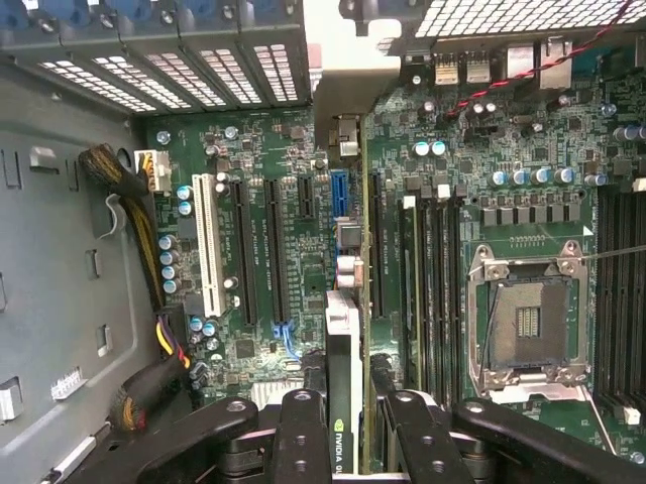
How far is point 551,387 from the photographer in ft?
0.818

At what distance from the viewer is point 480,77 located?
0.221 meters

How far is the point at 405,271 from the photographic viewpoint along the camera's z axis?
0.247 m

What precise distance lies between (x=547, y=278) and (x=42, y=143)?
0.911 ft

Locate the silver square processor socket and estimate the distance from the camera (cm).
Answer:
(530, 323), 25.3 cm

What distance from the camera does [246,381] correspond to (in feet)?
0.854

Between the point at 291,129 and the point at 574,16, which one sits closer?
the point at 574,16

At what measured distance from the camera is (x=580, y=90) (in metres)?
0.238

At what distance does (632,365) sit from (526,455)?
0.231 m

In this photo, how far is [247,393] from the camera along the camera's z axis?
0.858 ft

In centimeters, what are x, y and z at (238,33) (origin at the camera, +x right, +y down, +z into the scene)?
(-2.8, -7.2, 13.3)

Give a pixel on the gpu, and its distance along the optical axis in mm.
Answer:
(341,343), 133 mm

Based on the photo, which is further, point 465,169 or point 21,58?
point 465,169

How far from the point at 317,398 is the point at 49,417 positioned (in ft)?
0.394

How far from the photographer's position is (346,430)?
0.131 metres

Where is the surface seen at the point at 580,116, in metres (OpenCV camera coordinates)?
(0.158, -0.080, 0.239)

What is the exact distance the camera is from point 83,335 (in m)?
0.181

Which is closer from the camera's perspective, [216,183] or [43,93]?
[43,93]

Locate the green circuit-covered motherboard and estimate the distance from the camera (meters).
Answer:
(262, 150), 0.243 meters

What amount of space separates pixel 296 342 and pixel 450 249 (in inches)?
4.49
